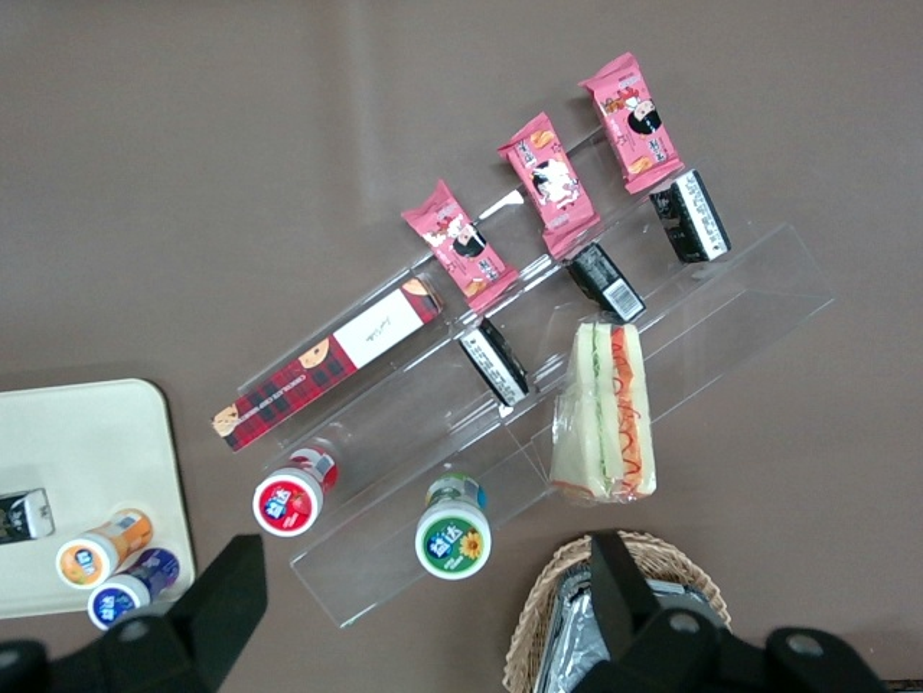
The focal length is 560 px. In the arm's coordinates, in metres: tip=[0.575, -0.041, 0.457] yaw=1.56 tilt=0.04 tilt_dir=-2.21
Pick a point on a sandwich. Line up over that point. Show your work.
Sandwich: pixel (606, 410)
Where the gripper would land: (475, 351)
Offset right in the picture ≈ 0.100 m
Offset up in the picture ≈ -0.022 m
Picture right, in the arm's axes = (cos(yaw), sin(yaw)) = (cos(1.56), sin(1.56)) = (0.011, 1.000)
Picture up, in the arm's axes = (-sin(yaw), cos(yaw)) = (-1.000, 0.011)
Move = offset right · picture right + offset up · picture up = 0.100 · (0.011, 1.000) + (-0.022) · (-1.000, 0.011) = (0.023, 0.100) m
Target = tip + move = (0.575, -0.041) + (0.023, 0.100) = (0.598, 0.059) m
Length of the move = √(0.023² + 0.100²) = 0.103 m
Lined up already (within 0.02 m)? 0.103 ≥ 0.02, so no
